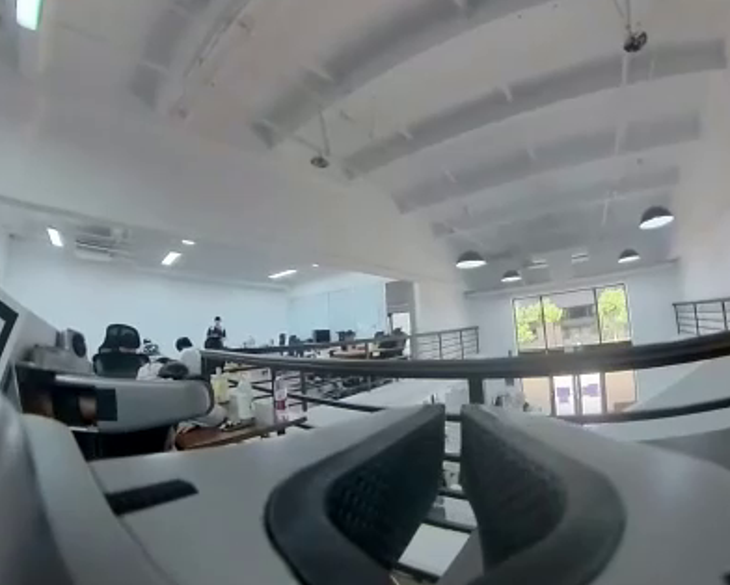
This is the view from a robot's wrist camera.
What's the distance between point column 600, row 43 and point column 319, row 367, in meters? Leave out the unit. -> 3.85
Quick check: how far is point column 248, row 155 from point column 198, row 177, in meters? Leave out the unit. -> 0.78
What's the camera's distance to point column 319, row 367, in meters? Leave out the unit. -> 1.59
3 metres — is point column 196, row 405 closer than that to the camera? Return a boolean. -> true
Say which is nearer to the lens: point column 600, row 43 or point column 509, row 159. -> point column 600, row 43
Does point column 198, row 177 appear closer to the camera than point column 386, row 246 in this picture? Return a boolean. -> true
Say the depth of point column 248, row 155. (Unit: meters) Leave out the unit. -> 3.56
